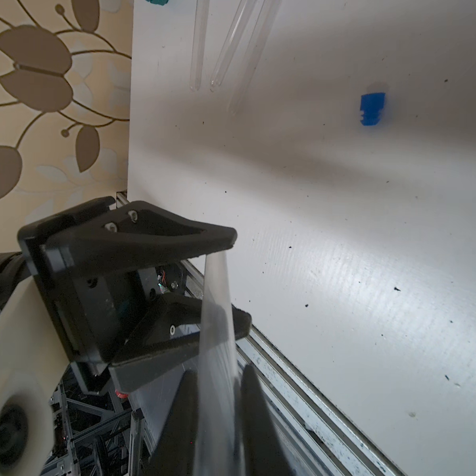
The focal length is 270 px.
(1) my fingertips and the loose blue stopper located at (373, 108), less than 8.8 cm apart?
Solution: no
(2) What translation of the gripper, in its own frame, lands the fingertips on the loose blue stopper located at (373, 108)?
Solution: 12.1 cm right / 7.6 cm up / 15.9 cm forward
